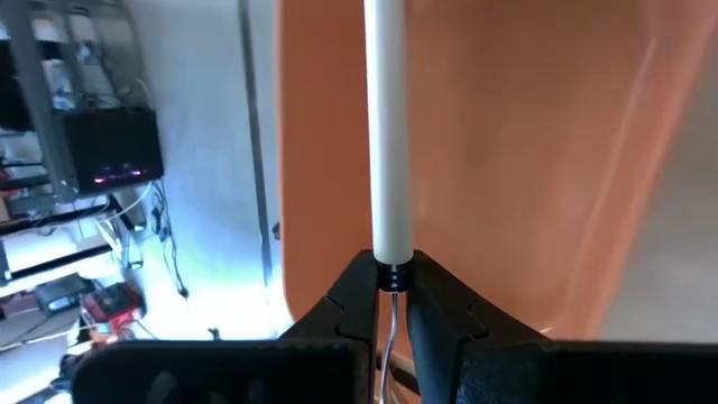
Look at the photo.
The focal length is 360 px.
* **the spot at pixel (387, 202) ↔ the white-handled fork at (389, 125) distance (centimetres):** 1.9
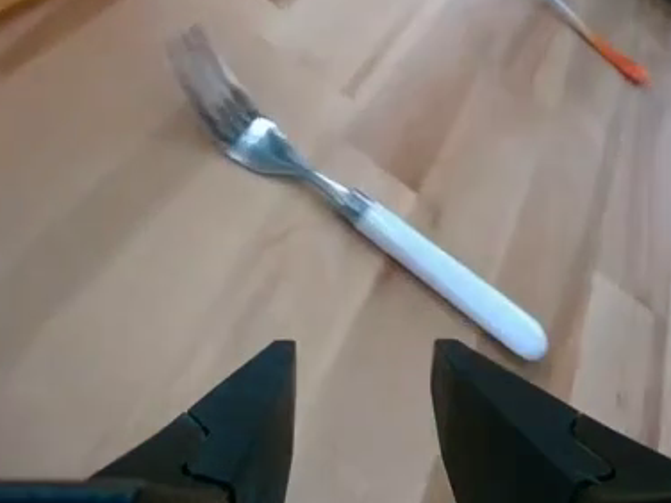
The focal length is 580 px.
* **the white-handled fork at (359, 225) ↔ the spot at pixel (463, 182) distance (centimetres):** 6.6
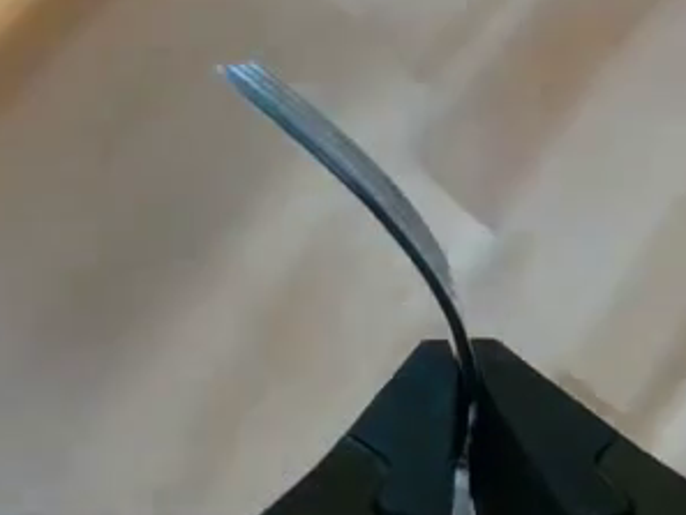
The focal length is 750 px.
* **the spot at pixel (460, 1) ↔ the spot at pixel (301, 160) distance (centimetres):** 7.0
